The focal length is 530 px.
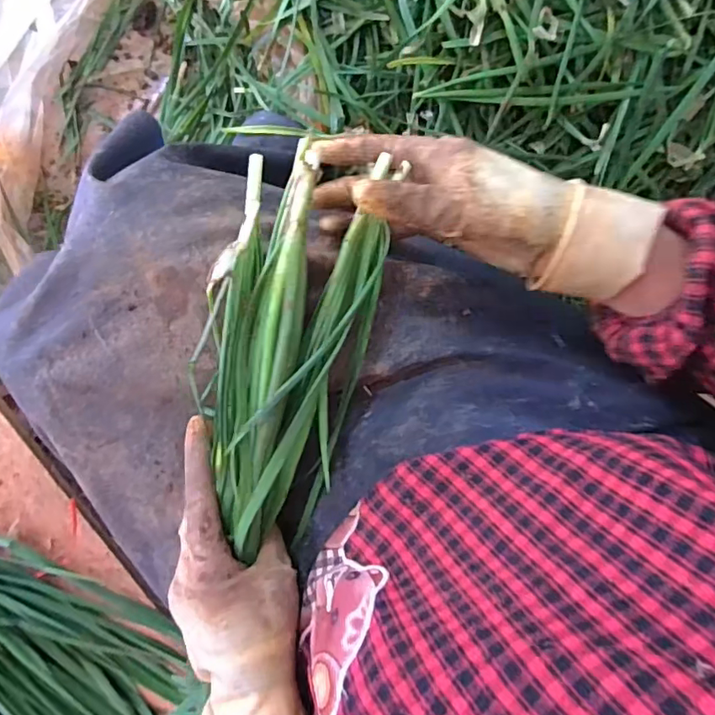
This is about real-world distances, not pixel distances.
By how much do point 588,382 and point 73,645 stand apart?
553 mm

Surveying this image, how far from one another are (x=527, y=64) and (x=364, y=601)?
18.65 inches

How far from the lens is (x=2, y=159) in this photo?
0.63 metres

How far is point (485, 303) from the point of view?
14.60 inches

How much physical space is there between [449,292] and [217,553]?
0.22 m

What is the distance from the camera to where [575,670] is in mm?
211

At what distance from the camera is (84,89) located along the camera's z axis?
66.2 cm

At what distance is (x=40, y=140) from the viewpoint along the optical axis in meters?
0.67

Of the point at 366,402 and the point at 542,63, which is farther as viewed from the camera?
the point at 542,63

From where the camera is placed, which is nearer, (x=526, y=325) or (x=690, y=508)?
(x=690, y=508)

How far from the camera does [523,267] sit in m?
0.31

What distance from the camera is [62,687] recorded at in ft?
1.83

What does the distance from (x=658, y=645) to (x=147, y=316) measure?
0.971 ft

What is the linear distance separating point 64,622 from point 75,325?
14.90 inches

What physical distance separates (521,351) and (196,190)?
0.24m

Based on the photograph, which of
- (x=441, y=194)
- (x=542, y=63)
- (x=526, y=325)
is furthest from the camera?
(x=542, y=63)

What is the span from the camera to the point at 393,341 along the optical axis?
356 mm

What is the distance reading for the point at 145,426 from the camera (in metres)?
0.37

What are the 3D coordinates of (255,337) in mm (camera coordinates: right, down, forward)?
(-62, -14, 307)

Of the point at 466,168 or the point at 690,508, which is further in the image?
the point at 466,168

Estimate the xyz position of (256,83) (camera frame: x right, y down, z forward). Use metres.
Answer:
(-0.116, -0.313, 0.557)

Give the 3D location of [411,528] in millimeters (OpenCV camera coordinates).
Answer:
(27, 92, 315)

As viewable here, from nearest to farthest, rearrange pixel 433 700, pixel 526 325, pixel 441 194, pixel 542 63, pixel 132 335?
1. pixel 433 700
2. pixel 441 194
3. pixel 132 335
4. pixel 526 325
5. pixel 542 63
